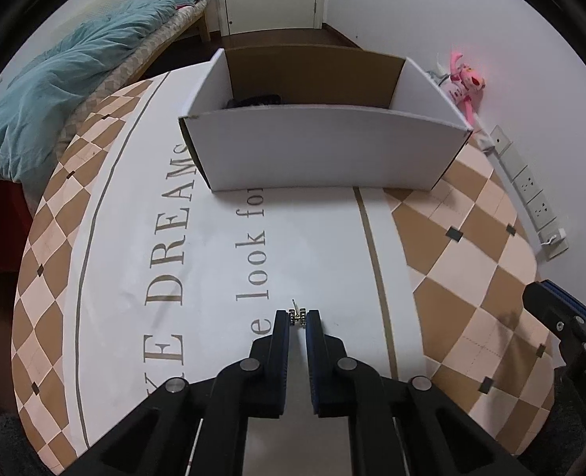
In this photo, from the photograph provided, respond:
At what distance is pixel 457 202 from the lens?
0.567ft

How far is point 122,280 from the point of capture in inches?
5.46

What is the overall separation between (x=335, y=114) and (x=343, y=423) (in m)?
0.168

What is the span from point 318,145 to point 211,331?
0.125 m

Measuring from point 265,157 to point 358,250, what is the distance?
0.082 m

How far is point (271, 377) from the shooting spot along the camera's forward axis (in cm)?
7.0

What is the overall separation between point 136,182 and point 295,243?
153 millimetres

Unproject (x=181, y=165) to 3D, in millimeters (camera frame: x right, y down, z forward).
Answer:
(-95, -64, 186)

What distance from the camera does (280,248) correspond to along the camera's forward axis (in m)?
0.151

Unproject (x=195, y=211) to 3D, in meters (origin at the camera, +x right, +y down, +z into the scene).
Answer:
(-0.069, -0.019, 0.163)

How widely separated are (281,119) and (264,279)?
0.301ft

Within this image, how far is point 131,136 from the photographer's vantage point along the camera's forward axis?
21.2cm

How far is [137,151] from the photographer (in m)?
0.198

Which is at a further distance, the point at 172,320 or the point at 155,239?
the point at 155,239

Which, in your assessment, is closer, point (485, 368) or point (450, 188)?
point (485, 368)

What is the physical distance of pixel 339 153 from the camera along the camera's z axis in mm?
142

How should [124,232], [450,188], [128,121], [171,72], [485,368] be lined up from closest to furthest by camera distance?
[485,368] < [124,232] < [450,188] < [128,121] < [171,72]

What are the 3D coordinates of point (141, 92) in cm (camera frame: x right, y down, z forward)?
(-22.8, -22.6, 26.5)

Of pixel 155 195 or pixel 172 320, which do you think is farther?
pixel 155 195

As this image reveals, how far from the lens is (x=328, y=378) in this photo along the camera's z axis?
0.229 feet

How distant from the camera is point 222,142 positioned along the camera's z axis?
0.129m

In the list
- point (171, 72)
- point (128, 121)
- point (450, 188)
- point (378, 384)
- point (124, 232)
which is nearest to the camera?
point (378, 384)

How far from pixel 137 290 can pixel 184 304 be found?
39mm
